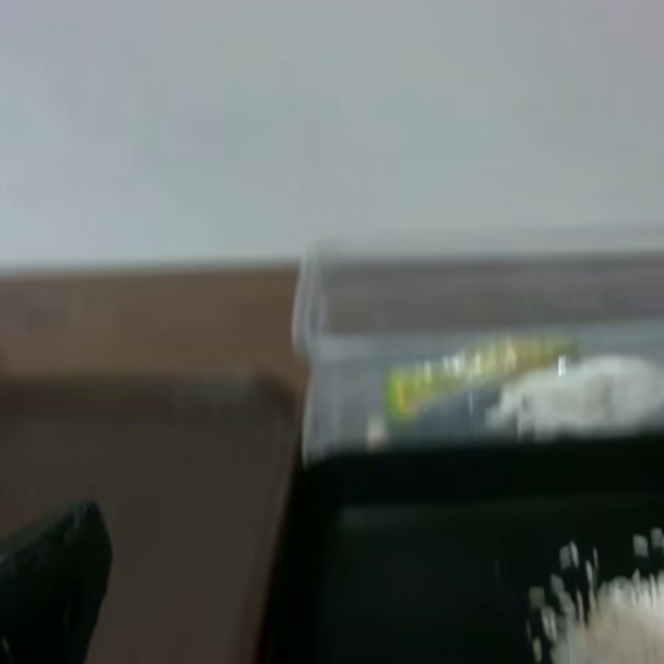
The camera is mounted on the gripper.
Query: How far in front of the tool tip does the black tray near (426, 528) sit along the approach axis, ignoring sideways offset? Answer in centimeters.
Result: 17.0
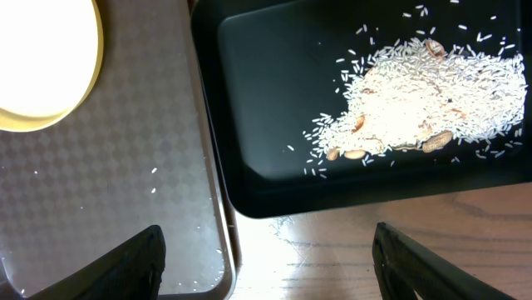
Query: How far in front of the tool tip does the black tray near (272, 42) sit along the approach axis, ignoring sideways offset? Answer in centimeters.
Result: 18.6
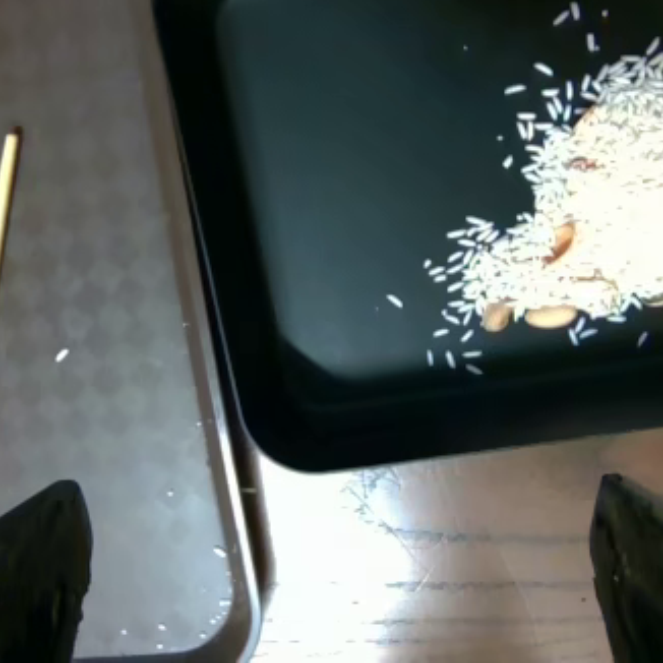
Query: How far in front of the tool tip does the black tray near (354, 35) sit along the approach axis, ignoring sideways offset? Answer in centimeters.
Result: 18.7
